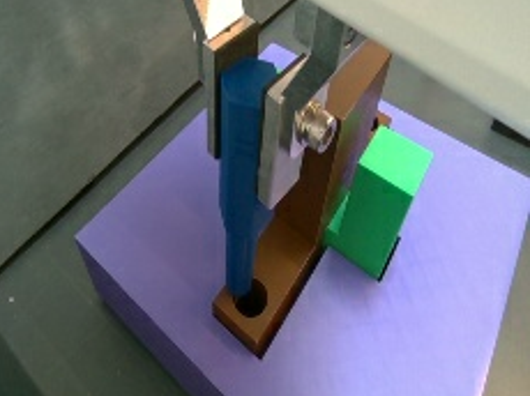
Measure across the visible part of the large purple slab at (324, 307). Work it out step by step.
Actual size ≈ 24.3 cm
Edge pixels: (81, 246), (491, 350)
Size in pixels = sqrt((491 - 81)^2 + (350 - 246)^2) = 423 px
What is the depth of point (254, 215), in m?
0.156
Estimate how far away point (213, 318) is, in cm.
20.5
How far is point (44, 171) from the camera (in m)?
0.305
